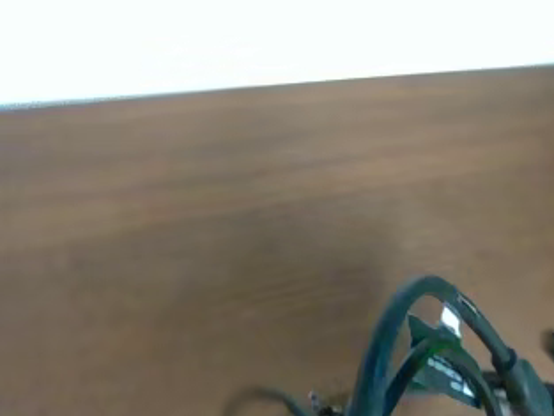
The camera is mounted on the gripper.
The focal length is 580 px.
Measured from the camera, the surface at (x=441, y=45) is 645 millimetres away.
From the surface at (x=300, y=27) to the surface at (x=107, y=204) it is 246 millimetres.
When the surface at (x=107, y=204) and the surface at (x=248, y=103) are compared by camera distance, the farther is the surface at (x=248, y=103).
